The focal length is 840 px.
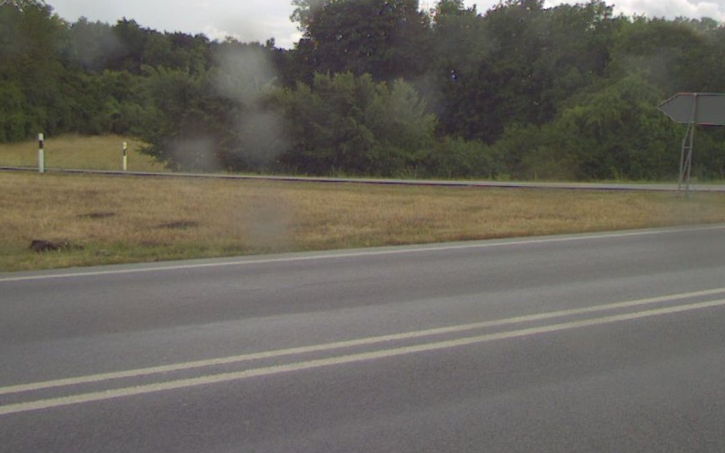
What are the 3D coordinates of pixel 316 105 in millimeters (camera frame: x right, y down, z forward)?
(-2571, -6365, 45540)

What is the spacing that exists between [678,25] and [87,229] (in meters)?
47.1

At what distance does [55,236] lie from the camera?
11215 mm

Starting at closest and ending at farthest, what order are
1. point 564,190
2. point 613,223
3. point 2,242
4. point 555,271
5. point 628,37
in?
point 555,271 < point 2,242 < point 613,223 < point 564,190 < point 628,37

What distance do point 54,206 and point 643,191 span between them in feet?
48.2

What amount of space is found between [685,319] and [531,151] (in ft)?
142

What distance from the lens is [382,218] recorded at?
14.7m

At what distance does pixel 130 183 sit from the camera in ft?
61.0

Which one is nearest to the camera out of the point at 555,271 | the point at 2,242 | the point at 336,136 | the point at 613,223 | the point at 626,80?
the point at 555,271

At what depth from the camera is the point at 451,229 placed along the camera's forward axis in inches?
505

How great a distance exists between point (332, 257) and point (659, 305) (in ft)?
12.0

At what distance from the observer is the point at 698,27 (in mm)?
51843

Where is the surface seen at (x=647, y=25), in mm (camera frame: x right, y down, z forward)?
(17308, -11900, 52069)

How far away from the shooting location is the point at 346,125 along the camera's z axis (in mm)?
43836

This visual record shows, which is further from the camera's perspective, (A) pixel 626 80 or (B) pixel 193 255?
(A) pixel 626 80

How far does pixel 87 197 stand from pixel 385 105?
3343 centimetres

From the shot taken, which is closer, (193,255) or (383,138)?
(193,255)

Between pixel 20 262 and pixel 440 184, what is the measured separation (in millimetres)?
14634

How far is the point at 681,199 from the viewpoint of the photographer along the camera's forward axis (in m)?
20.1

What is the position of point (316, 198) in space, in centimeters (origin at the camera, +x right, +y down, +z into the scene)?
(-96, -56, 1720)

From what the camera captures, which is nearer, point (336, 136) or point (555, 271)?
point (555, 271)

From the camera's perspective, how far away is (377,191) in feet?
62.7

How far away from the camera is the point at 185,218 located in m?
13.5
